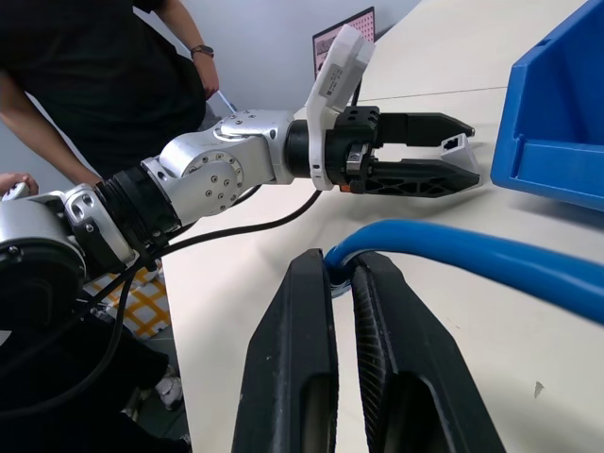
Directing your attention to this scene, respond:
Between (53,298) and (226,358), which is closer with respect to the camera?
(53,298)

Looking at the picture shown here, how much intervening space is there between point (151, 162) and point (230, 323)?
146 millimetres

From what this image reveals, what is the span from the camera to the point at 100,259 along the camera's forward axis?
240mm

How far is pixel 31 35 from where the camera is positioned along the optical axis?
0.830 m

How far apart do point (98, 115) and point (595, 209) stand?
107.0 centimetres

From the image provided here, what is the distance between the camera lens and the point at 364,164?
0.246 metres

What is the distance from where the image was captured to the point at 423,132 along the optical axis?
0.278 metres

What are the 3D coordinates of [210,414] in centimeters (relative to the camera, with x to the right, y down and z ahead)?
(-6.0, 13.0, 25.6)

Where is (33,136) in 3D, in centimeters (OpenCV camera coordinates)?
(-67.0, -23.2, 92.5)

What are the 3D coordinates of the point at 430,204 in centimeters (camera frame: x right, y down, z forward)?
(9.7, -1.7, 26.8)

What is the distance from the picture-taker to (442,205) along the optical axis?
26.1cm

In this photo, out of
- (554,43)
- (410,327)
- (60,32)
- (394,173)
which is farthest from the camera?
(60,32)

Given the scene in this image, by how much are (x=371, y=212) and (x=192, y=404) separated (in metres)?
0.202

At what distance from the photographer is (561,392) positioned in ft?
0.475

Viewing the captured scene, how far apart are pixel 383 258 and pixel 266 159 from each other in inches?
8.34

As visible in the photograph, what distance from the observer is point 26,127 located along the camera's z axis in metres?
0.914

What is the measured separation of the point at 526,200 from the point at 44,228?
29.0 cm

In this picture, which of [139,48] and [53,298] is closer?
[53,298]

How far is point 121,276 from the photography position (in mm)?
255

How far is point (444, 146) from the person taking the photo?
0.245 m

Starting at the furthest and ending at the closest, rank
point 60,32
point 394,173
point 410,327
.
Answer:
point 60,32, point 394,173, point 410,327

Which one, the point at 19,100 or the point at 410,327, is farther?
the point at 19,100

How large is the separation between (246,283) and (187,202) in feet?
0.371
